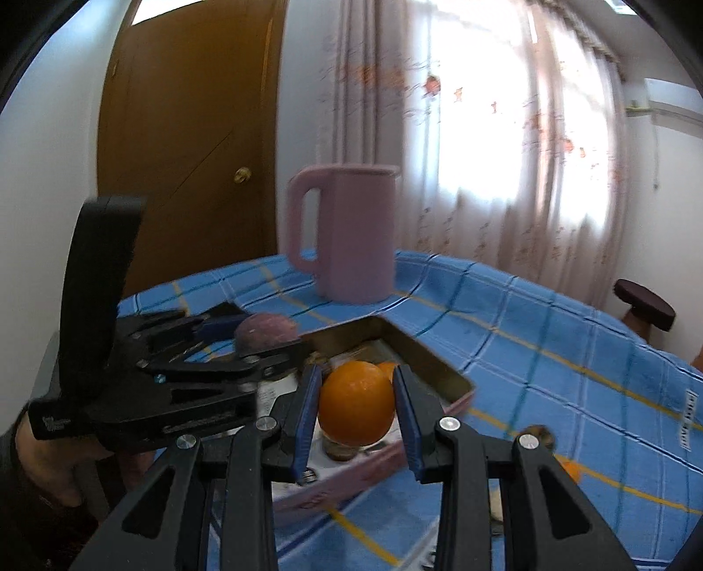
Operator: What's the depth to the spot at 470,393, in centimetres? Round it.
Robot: Approx. 19 centimetres.
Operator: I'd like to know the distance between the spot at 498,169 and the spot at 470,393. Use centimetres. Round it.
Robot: Approx. 123 centimetres.
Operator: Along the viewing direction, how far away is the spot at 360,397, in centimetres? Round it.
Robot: Approx. 10 centimetres.
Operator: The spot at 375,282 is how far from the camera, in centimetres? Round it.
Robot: Approx. 42 centimetres.
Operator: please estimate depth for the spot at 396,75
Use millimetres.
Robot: Approx. 749 millimetres.
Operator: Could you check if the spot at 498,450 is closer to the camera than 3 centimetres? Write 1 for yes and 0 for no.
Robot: 0
